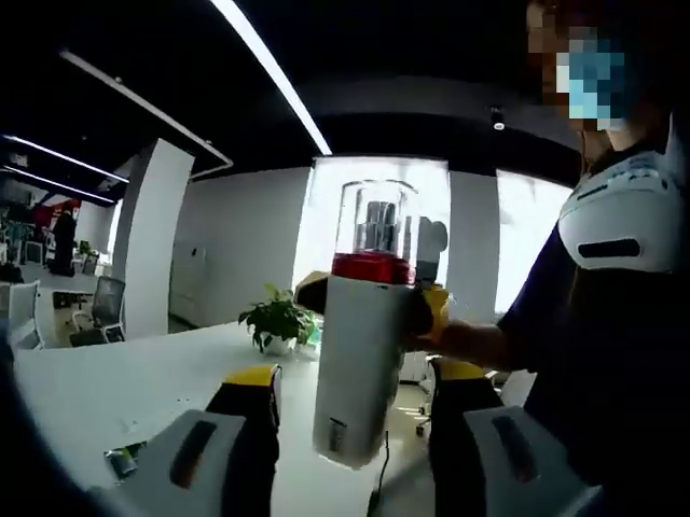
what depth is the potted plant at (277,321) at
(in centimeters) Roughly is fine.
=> Roughly 102 cm from the viewpoint.
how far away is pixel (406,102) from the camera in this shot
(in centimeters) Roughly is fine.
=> Pixel (406,102) sits about 180 cm away.
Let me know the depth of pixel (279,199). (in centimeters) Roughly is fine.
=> It's 283 cm away.
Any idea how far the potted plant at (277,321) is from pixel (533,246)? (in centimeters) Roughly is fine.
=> It comes to 293 cm.
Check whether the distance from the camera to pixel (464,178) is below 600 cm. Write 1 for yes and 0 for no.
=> 1
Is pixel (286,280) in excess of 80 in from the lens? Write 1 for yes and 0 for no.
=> 1
